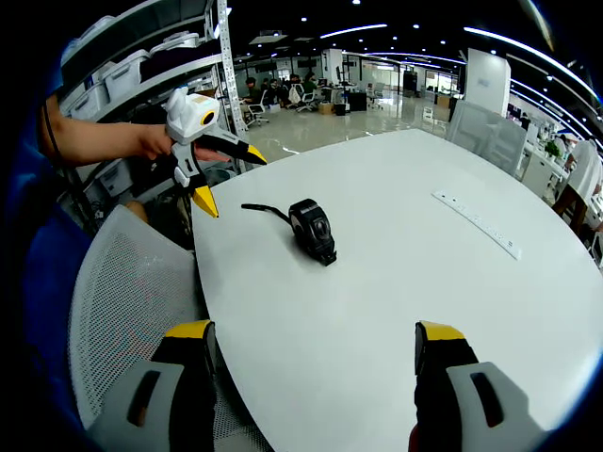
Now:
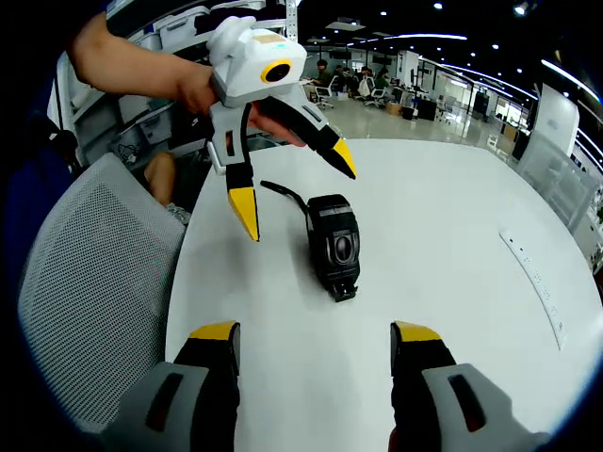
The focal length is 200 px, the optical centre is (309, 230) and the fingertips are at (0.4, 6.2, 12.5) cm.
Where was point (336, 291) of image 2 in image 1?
[324, 258]
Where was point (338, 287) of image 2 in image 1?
[324, 255]
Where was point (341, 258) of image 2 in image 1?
[321, 234]
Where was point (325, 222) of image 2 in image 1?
[306, 216]
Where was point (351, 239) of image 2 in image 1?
[324, 222]
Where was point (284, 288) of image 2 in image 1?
[289, 268]
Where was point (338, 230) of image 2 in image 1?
[315, 218]
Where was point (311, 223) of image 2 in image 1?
[296, 220]
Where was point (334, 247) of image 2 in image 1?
[315, 228]
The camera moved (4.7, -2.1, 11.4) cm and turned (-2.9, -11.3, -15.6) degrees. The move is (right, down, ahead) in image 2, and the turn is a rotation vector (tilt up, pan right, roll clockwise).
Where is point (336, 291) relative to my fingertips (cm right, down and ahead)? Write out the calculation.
Same point in image 1: (324, 258)
Lens distortion: too large to triangulate
Estimated depth ≈ 19.8 cm
Right of the camera ≈ 2.8 cm
Down from the camera ≈ 6.3 cm
Offset = (right, down, depth) - fingertips = (2.8, 6.3, 19.8) - (0.4, 6.2, 12.5) = (2.4, 0.1, 7.3) cm
Between the fingers? no
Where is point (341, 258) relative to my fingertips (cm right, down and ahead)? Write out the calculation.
Same point in image 1: (321, 234)
Lens distortion: small
With the camera's turn undone = (321, 234) rotated by (2.9, 11.3, 15.6) degrees = (361, 233)
Disparity in y = 233 - 258 = -25 px
Pixels from centre = 233 - 230 = 3 px
Depth = (focal length × move down - pixels from centre × move ahead) / disparity = (200 × (-2.1) - 3 × 11.4) / (-25) = (-420 - 34.2) / (-25) = -454.2 / (-25) = 18.2 cm
Right of the camera = (x - centre x) × depth / focal length = (341 - 309) × 18.2 / 200 = 2.9 cm
Down from the camera = (y - centre y) × depth / focal length = (258 - 230) × 18.2 / 200 = 2.5 cm
Offset = (right, down, depth) - fingertips = (2.9, 2.5, 18.2) - (0.4, 6.2, 12.5) = (2.5, -3.7, 5.7) cm
Between the fingers? no
